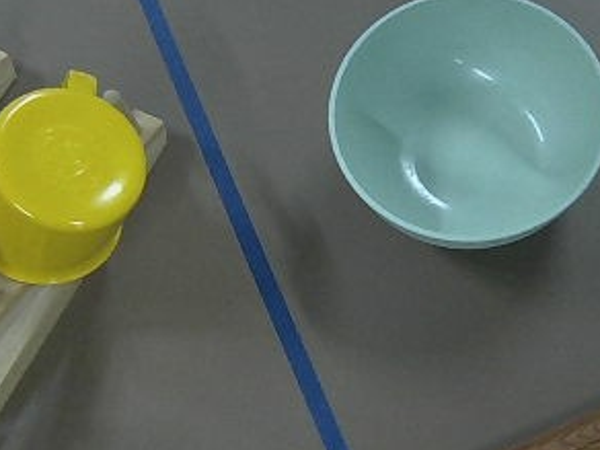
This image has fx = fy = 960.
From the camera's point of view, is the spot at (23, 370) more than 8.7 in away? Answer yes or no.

Yes

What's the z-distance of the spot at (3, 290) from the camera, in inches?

17.9 in

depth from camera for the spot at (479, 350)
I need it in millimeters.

462 mm

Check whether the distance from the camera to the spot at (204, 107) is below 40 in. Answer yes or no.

Yes

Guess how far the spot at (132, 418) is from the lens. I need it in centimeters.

47.5 cm

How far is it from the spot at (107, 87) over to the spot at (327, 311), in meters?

0.185 m

